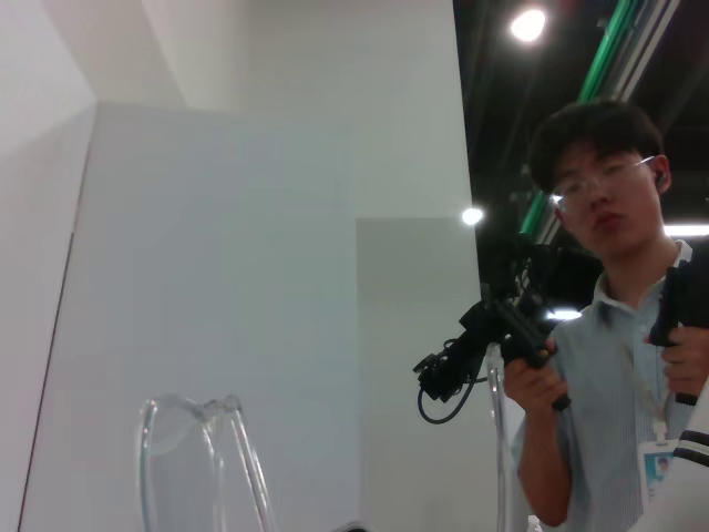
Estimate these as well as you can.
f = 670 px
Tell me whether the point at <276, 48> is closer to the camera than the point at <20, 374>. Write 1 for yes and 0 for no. 0
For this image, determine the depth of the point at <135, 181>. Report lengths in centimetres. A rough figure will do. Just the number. 98
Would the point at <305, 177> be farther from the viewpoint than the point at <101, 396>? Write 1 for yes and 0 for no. 1
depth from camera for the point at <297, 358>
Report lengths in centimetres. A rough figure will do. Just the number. 90
